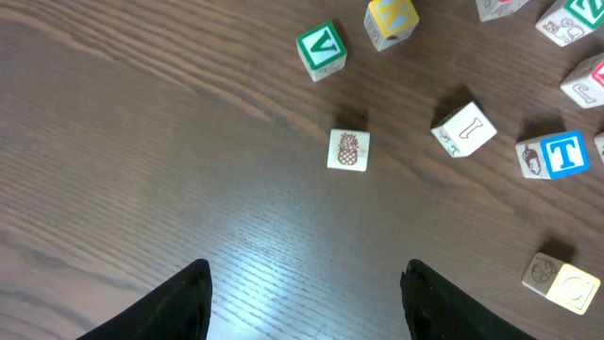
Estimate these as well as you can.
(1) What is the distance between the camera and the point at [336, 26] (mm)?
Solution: 265
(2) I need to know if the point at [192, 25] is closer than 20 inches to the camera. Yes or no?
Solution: yes
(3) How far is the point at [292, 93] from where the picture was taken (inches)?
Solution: 10.5
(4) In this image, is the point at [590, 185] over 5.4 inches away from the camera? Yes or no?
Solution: yes
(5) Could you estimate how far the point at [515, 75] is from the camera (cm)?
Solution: 25.6
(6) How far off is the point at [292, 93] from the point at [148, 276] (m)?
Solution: 0.210
